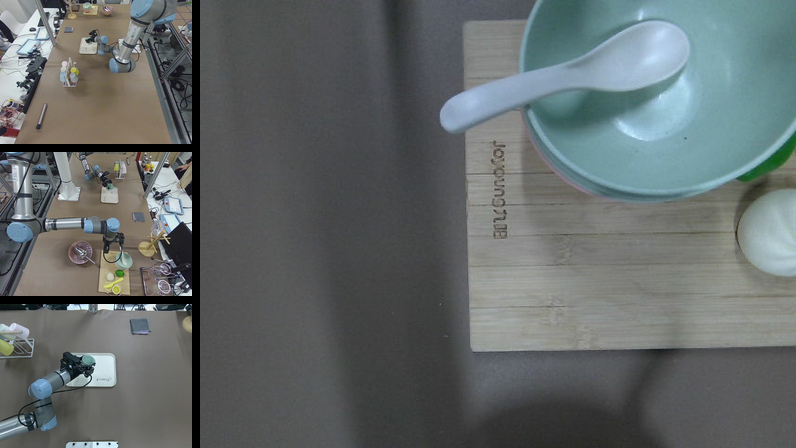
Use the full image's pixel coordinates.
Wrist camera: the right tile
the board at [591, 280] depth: 31.8 cm
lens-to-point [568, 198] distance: 31.4 cm
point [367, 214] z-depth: 32.6 cm
